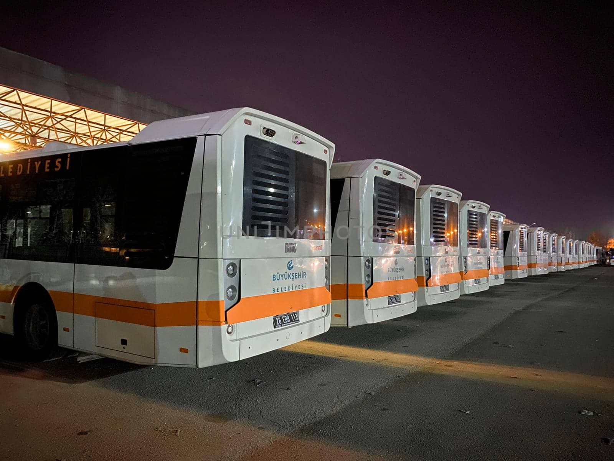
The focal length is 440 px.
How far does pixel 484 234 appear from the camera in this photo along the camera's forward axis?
1454cm

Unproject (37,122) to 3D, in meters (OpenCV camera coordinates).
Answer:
(-9.98, -4.00, 16.45)

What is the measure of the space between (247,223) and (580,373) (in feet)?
16.5

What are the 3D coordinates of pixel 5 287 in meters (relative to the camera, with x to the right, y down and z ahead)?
(-4.42, 0.84, 6.52)

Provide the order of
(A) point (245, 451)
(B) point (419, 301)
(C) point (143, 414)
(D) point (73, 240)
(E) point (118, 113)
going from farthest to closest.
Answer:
1. (E) point (118, 113)
2. (B) point (419, 301)
3. (D) point (73, 240)
4. (C) point (143, 414)
5. (A) point (245, 451)

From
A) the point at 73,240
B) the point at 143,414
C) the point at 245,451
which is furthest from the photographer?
the point at 73,240

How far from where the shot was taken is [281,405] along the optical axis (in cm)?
480

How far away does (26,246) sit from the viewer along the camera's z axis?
6355 mm

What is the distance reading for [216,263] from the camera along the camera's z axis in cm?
455

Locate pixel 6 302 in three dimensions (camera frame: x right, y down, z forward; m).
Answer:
(-4.37, 1.05, 6.47)

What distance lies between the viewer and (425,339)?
8.52 metres

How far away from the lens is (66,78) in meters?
15.1

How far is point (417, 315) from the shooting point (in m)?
11.8

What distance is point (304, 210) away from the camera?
6008 mm

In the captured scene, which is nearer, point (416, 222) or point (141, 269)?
point (141, 269)

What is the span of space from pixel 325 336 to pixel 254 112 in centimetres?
515

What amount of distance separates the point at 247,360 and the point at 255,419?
8.16ft

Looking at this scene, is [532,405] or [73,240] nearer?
[532,405]

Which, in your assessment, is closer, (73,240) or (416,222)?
(73,240)

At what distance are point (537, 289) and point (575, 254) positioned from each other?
35948 mm

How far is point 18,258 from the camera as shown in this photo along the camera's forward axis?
253 inches

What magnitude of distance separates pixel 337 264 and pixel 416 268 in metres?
2.93

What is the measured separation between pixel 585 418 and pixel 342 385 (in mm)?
2576
